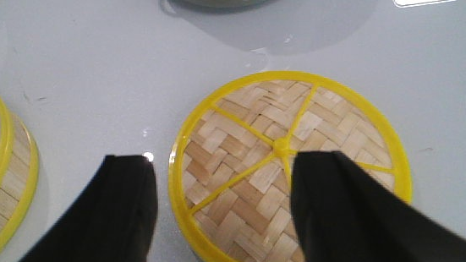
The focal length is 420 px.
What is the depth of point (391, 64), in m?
0.477
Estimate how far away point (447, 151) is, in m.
0.403
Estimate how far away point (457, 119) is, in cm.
42.2
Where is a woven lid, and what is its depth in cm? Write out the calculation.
Position in the image: (241, 139)
Edge pixels: (190, 242), (366, 102)
Apparent size = √((366 - 190)² + (242 - 102)²) = 225 px
Real size ≈ 22.0 cm
Distance from the camera = focal length × real size / apparent size = 420 × 22.0 / 225 = 41.1 cm
